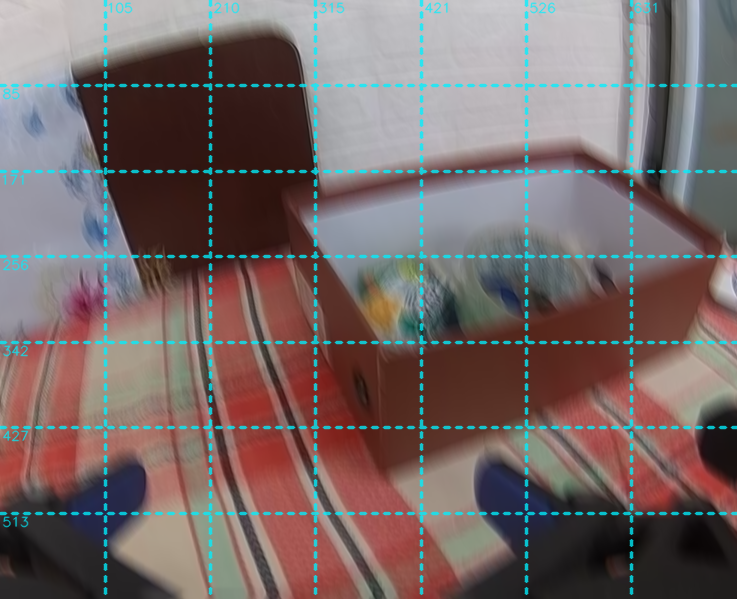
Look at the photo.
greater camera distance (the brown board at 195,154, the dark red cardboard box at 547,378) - the brown board
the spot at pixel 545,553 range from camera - 71 millimetres
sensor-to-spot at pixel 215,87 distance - 436 millimetres
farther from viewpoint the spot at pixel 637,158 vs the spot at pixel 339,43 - the spot at pixel 637,158
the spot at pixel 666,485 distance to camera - 261 millimetres
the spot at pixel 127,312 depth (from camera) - 455 millimetres
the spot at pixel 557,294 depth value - 372 millimetres
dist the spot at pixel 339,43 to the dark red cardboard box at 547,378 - 389 millimetres
